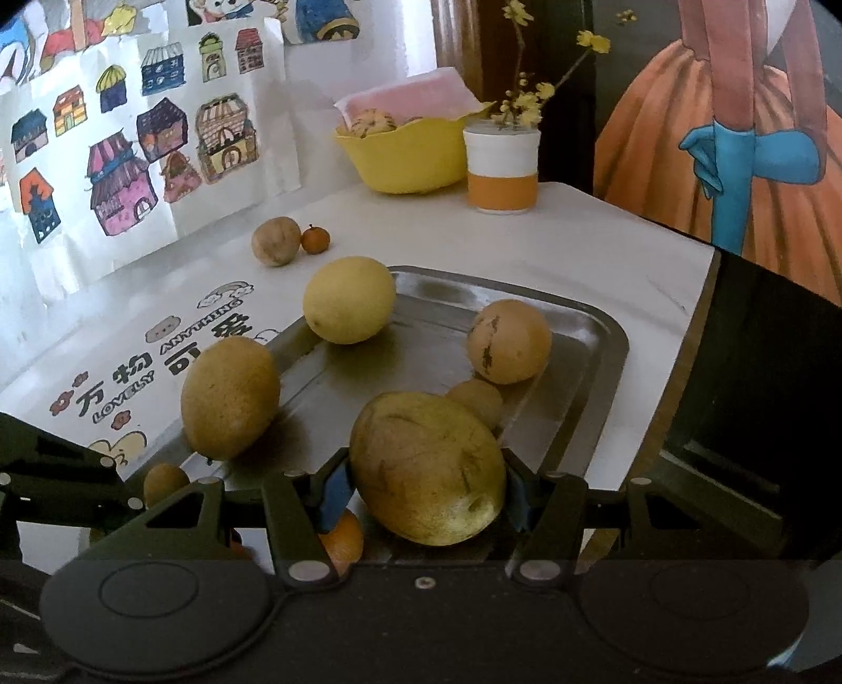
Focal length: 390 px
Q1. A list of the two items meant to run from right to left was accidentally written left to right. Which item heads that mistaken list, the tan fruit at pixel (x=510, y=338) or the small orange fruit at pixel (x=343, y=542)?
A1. The small orange fruit.

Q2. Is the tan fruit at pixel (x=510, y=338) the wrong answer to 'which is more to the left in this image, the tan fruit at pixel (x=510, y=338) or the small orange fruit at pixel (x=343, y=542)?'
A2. Yes.

